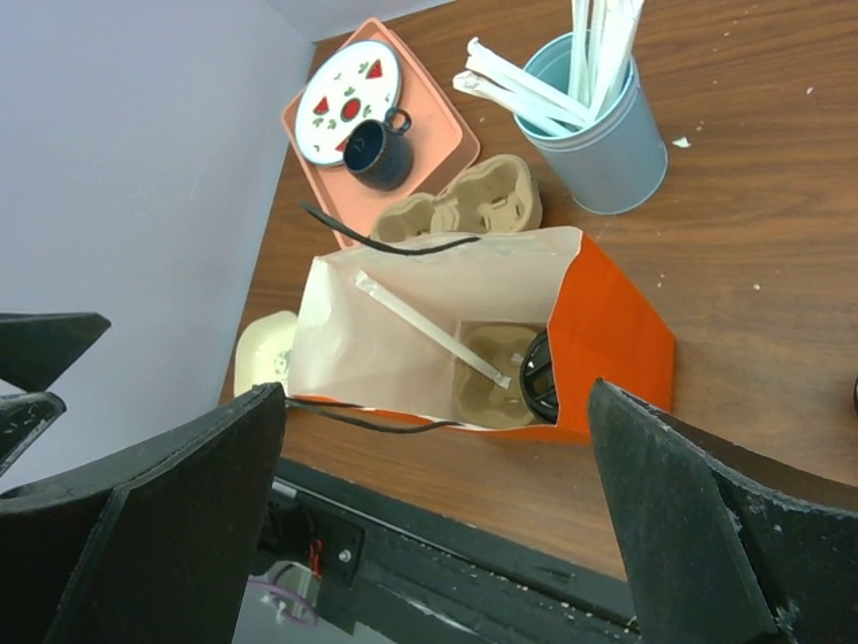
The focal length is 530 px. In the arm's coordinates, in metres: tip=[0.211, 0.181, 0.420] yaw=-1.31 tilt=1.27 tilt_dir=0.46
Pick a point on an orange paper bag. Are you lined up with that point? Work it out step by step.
Orange paper bag: pixel (358, 354)
Where the gripper would land if lowered straight down: (687, 475)
Offset right in the image ≈ -0.205 m
Offset up in the image ≈ 0.094 m
Image right, in the arm's axes = (cos(yaw), sin(yaw)) = (cos(-1.31), sin(-1.31)) = (0.258, -0.966)
Image up, in the arm's axes = (-sin(yaw), cos(yaw)) = (0.966, 0.258)
Move = offset right × image right + offset up × image up = -0.205 × (0.258, -0.966) + 0.094 × (0.966, 0.258) = (0.038, 0.222) m
Target = tip + move = (0.211, 0.181) + (0.038, 0.222) = (0.249, 0.403) m
Distance to move = √(0.038² + 0.222²) = 0.225 m
Lined up (within 0.02 m)? 0.225 ≥ 0.02, so no
